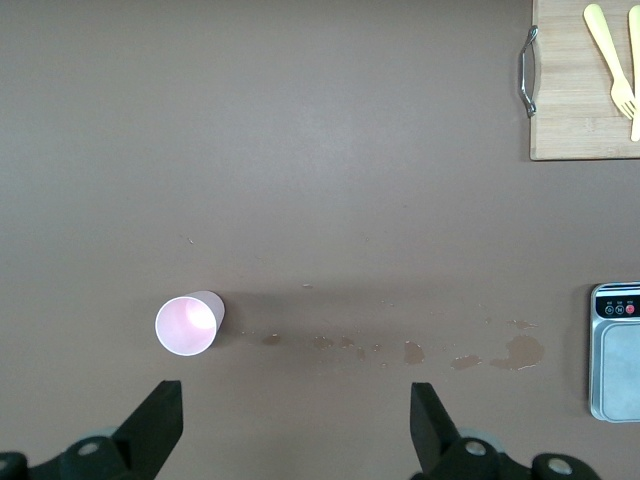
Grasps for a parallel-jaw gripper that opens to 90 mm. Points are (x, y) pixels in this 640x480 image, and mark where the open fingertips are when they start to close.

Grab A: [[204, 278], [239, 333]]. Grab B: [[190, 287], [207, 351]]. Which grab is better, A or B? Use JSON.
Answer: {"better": "B", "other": "slips"}

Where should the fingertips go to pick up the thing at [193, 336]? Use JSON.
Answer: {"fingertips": [[168, 295], [216, 345]]}

